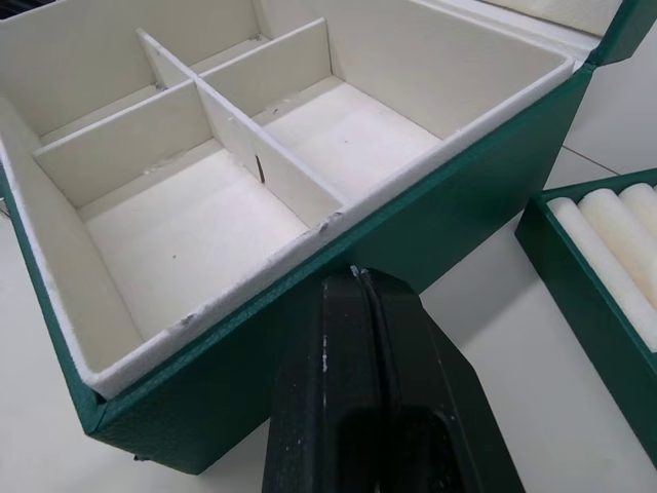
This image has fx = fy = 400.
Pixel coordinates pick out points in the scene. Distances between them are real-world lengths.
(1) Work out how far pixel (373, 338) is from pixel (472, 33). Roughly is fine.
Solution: 5 inches
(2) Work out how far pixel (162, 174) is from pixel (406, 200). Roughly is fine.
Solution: 6 inches
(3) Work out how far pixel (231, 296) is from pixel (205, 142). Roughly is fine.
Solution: 6 inches
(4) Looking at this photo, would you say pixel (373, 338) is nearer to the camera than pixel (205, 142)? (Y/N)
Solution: Y
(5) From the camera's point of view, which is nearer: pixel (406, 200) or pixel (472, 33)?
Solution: Pixel (406, 200)
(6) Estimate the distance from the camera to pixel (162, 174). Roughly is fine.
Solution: 8 inches
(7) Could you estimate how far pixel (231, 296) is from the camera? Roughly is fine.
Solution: 3 inches
